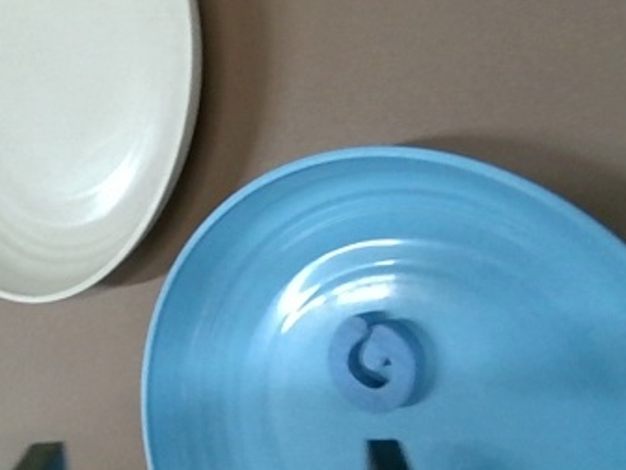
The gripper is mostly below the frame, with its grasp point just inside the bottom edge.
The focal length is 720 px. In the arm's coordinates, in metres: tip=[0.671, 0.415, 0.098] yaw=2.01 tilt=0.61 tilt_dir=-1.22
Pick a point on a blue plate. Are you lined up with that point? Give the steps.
Blue plate: at (571, 387)
Going straight down, the gripper lands at: (385, 368)
Error right in the picture ≈ 0.058 m
Error up in the picture ≈ 0.003 m
Picture right, in the arm's axes = (cos(yaw), sin(yaw)) = (cos(2.01), sin(2.01)) = (-0.425, 0.905)
Picture up, in the arm's axes = (-sin(yaw), cos(yaw)) = (-0.905, -0.425)
Move = error right × picture right + error up × picture up = 0.058 × (-0.425, 0.905) + 0.003 × (-0.905, -0.425) = (-0.027, 0.051) m
New position = tip + move = (0.671, 0.415) + (-0.027, 0.051) = (0.644, 0.466) m
Distance to move = √((-0.027)² + 0.051²) = 0.058 m
Lined up (within 0.02 m)? 0.058 ≥ 0.02, so no
